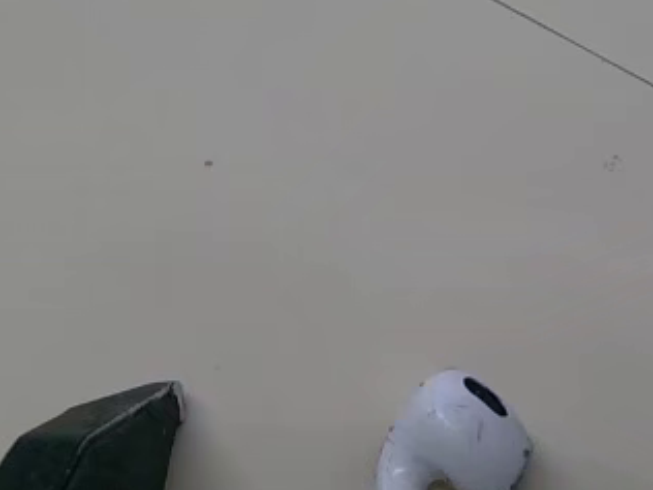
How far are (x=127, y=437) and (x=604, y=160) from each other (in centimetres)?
9.8

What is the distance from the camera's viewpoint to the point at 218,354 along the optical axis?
0.360 ft

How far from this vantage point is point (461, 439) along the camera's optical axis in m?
0.094

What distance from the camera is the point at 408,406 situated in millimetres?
100

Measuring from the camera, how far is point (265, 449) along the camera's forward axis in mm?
102

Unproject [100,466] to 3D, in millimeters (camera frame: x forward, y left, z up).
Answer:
(75, 21, -21)

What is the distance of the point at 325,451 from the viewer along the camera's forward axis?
102 mm

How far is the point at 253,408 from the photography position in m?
0.105

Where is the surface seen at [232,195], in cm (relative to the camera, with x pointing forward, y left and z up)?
(12.7, 1.4, 0.7)

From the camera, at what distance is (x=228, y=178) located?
0.423 ft

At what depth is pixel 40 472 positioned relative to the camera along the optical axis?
7.0 centimetres

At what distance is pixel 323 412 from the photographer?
4.13 inches

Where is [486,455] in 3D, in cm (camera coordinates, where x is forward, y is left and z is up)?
(9.3, -1.9, -2.5)
